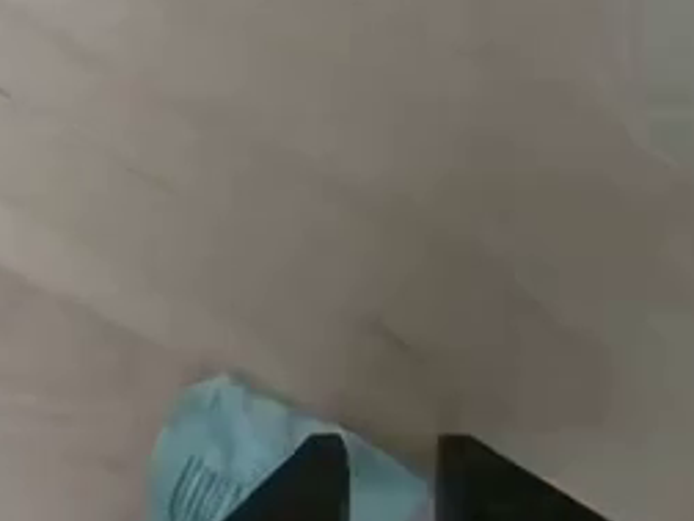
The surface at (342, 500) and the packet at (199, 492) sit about 3.7 cm from each other.
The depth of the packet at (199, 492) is 12.0 cm.
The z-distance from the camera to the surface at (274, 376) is 11.4 cm.
